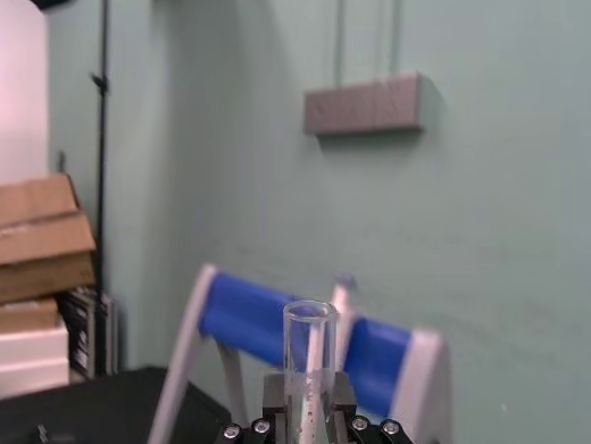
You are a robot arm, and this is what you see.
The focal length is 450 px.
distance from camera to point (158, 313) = 151.4 cm
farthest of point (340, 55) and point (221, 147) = Point (221, 147)
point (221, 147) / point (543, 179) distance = 80.9 cm
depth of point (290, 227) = 101.9 cm
